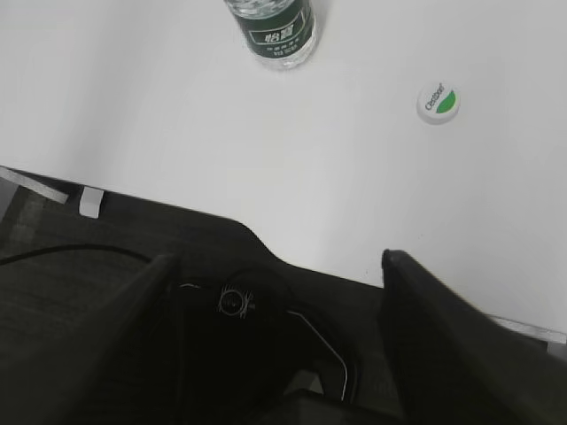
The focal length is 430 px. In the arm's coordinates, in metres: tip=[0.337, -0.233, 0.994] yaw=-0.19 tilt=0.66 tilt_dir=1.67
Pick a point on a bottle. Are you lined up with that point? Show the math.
Bottle: at (273, 30)
Where the gripper would land if it went straight down: (336, 286)
Gap right in the picture ≈ -0.035 m
Gap up in the picture ≈ 0.179 m
Picture right, in the arm's axes = (cos(yaw), sin(yaw)) = (cos(-0.19), sin(-0.19)) = (0.982, -0.189)
Picture up, in the arm's axes = (-sin(yaw), cos(yaw)) = (0.189, 0.982)
Move = gap right × picture right + gap up × picture up = -0.035 × (0.982, -0.189) + 0.179 × (0.189, 0.982) = (-0.001, 0.182) m
Goal = tip + move = (0.337, -0.233) + (-0.001, 0.182) = (0.336, -0.051) m
Distance to move = √((-0.001)² + 0.182²) = 0.182 m
Lined up (within 0.02 m)? 0.182 ≥ 0.02, so no
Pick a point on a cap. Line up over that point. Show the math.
Cap: at (438, 104)
Where the gripper would land if it went straight down: (336, 286)
Gap right in the picture ≈ 0.081 m
Gap up in the picture ≈ 0.132 m
Picture right, in the arm's axes = (cos(yaw), sin(yaw)) = (cos(-0.19), sin(-0.19)) = (0.982, -0.189)
Picture up, in the arm's axes = (-sin(yaw), cos(yaw)) = (0.189, 0.982)
Move = gap right × picture right + gap up × picture up = 0.081 × (0.982, -0.189) + 0.132 × (0.189, 0.982) = (0.104, 0.114) m
Goal = tip + move = (0.337, -0.233) + (0.104, 0.114) = (0.441, -0.119) m
Distance to move = √(0.104² + 0.114²) = 0.154 m
Lined up already (within 0.02 m)? 0.154 ≥ 0.02, so no
